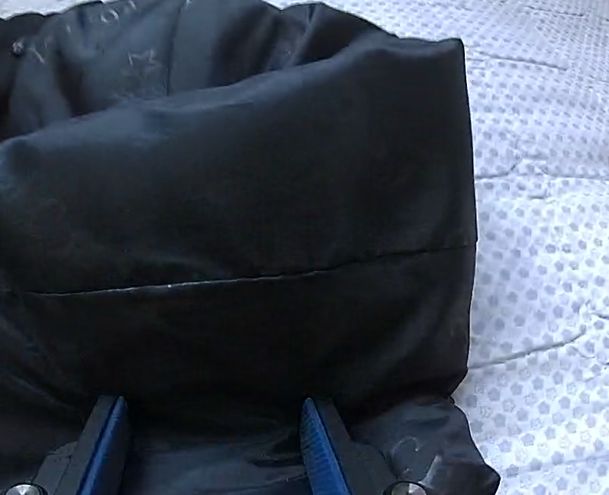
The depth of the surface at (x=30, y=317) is 9.4 cm.
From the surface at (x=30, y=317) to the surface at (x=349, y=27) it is 14.0 cm.
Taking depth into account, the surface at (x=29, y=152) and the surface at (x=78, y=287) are 3.4 cm apart.
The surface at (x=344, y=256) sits 10.6 cm from the camera.
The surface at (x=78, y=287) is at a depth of 9.5 cm.
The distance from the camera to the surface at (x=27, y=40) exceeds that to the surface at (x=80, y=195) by 9.2 cm.
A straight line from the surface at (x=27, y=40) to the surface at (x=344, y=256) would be 19.3 cm long.
